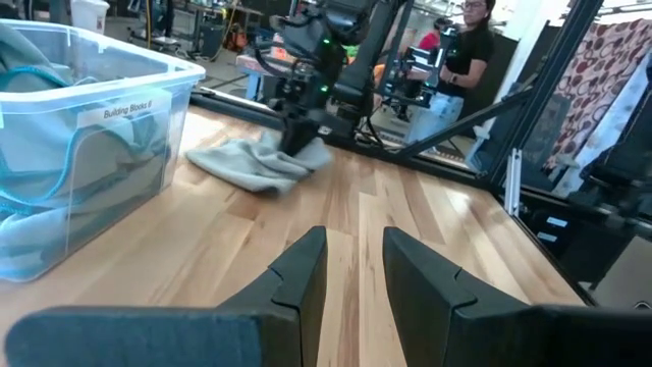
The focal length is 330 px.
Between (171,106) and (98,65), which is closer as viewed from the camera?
(171,106)

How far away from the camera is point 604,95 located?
7.756 feet

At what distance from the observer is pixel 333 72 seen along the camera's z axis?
52.3 cm

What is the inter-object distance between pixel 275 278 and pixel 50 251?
0.287 m

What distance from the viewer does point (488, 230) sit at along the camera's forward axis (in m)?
0.562

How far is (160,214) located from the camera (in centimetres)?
36.3

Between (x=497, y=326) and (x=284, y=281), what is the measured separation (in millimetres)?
39

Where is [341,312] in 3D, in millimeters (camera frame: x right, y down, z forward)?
(13, 117, 309)

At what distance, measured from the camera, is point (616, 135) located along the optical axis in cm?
212.7

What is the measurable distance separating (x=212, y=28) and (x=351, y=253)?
4903 millimetres

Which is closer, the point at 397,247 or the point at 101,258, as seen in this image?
the point at 397,247

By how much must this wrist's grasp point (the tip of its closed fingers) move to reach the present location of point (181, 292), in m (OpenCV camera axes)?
(-0.135, 0.070, 0.170)

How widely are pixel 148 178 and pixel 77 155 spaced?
0.120 meters

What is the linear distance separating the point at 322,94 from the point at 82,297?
0.404 metres

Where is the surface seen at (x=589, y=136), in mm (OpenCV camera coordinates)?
(1903, -371, 2379)

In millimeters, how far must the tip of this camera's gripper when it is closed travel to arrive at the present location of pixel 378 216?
400

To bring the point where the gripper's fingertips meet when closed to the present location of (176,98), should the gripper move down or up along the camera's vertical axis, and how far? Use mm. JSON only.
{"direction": "up", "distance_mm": 115}

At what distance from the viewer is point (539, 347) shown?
4.0cm

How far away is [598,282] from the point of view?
2212 millimetres

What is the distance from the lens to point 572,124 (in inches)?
102.78

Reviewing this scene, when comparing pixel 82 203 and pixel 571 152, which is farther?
pixel 571 152

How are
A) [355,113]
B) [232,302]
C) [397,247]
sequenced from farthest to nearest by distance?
[355,113] → [397,247] → [232,302]

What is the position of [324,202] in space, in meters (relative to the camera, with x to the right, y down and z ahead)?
(-0.006, 0.023, 0.496)

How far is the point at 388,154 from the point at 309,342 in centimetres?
70.2

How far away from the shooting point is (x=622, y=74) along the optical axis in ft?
7.417

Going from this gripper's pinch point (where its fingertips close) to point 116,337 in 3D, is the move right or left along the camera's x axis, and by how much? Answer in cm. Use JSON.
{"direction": "left", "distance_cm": 3.2}

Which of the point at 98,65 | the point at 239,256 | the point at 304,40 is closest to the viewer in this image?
the point at 239,256
